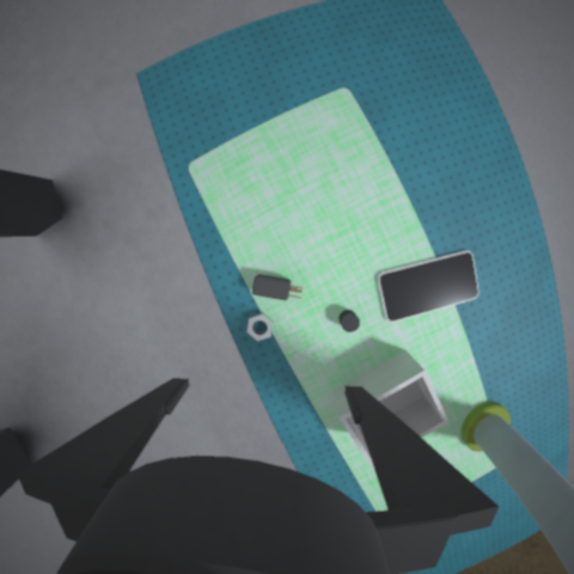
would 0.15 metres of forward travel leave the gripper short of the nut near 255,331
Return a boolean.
true
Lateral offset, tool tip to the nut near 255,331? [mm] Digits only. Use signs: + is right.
-39
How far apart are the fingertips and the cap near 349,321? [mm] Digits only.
297
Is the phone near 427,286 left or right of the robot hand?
right
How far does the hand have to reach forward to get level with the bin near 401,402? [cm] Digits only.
30.4
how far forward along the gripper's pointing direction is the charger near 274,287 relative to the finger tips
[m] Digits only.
0.281
